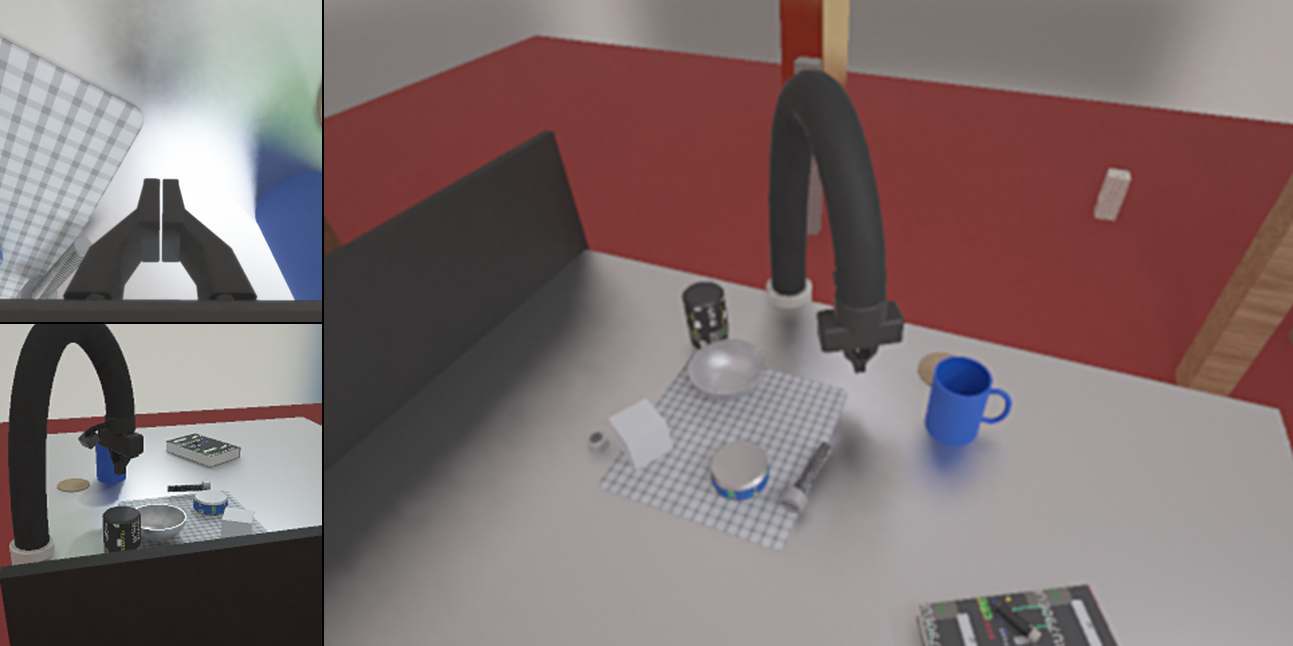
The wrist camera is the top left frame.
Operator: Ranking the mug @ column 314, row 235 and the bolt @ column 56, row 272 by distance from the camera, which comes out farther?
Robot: the bolt
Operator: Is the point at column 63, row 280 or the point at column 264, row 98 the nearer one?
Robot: the point at column 264, row 98
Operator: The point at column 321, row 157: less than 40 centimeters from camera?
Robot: yes
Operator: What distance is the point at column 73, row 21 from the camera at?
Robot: 14.8 centimeters
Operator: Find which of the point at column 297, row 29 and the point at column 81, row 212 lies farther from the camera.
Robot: the point at column 81, row 212
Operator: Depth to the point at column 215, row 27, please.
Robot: 15.2 centimeters
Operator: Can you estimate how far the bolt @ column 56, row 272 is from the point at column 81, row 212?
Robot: 6.3 centimeters
